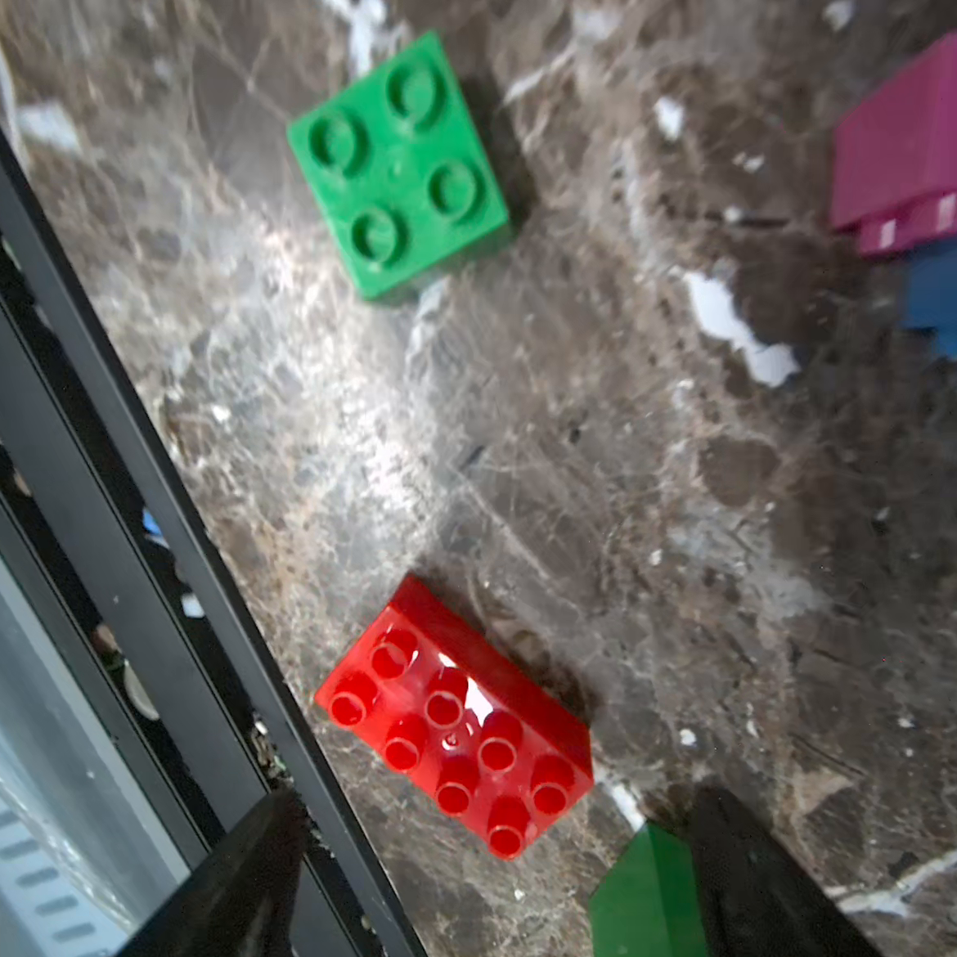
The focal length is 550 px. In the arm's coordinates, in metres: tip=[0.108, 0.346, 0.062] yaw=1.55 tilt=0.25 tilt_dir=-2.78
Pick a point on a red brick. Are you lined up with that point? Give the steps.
Red brick: pixel (457, 721)
Spot straight below the gripper: (505, 706)
Error right in the image ≈ -0.010 m
Error up in the image ≈ -0.001 m
Image right, in the arm's axes = (cos(yaw), sin(yaw)) = (cos(1.55), sin(1.55)) = (0.021, 1.000)
Image up, in the arm's axes = (-sin(yaw), cos(yaw)) = (-1.000, 0.021)
Move = error right × image right + error up × image up = -0.010 × (0.021, 1.000) + (-0.001) × (-1.000, 0.021) = (0.001, -0.010) m
Target = tip + move = (0.108, 0.346) + (0.001, -0.010) = (0.109, 0.336) m
Distance to move = √(0.001² + (-0.010)²) = 0.010 m
Lined up (within 0.02 m)? 0.010 < 0.02, so yes
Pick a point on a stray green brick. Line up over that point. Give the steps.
Stray green brick: pixel (644, 909)
Spot straight below the gripper: (505, 706)
Error right in the image ≈ 0.035 m
Error up in the image ≈ -0.048 m
Image right, in the arm's axes = (cos(yaw), sin(yaw)) = (cos(1.55), sin(1.55)) = (0.021, 1.000)
Image up, in the arm's axes = (-sin(yaw), cos(yaw)) = (-1.000, 0.021)
Move = error right × image right + error up × image up = 0.035 × (0.021, 1.000) + (-0.048) × (-1.000, 0.021) = (0.049, 0.034) m
Target = tip + move = (0.108, 0.346) + (0.049, 0.034) = (0.157, 0.380) m
Distance to move = √(0.049² + 0.034²) = 0.060 m
Lined up to begin with (within 0.02 m)? 0.060 ≥ 0.02, so no
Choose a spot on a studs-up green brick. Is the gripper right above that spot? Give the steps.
Studs-up green brick: pixel (399, 161)
Spot straight below the gripper: (505, 706)
Error right in the image ≈ -0.020 m
Error up in the image ≈ 0.106 m
Image right, in the arm's axes = (cos(yaw), sin(yaw)) = (cos(1.55), sin(1.55)) = (0.021, 1.000)
Image up, in the arm's axes = (-sin(yaw), cos(yaw)) = (-1.000, 0.021)
Move = error right × image right + error up × image up = -0.020 × (0.021, 1.000) + 0.106 × (-1.000, 0.021) = (-0.106, -0.018) m
Target = tip + move = (0.108, 0.346) + (-0.106, -0.018) = (0.002, 0.328) m
Distance to move = √((-0.106)² + (-0.018)²) = 0.108 m
Lined up (within 0.02 m)? 0.108 ≥ 0.02, so no
